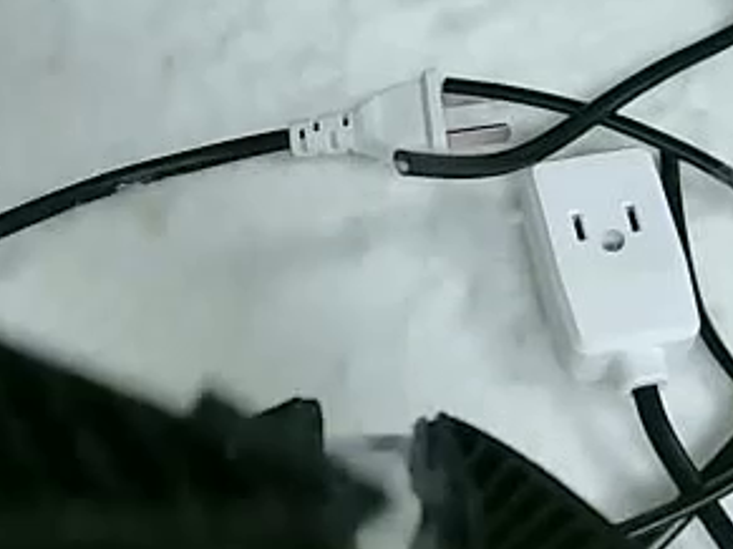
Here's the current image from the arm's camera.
Point (x=573, y=439) and point (x=122, y=154) differ in depth, and the closer of them is point (x=573, y=439).
The z-distance from the camera to point (x=580, y=101) is 273 mm.
Looking through the camera, point (x=61, y=46) is about 297 mm away.
The straight-line distance between point (x=580, y=101) and point (x=578, y=220) is 43 mm.
As the crow flies, point (x=122, y=154) to point (x=628, y=348) is 131 mm.
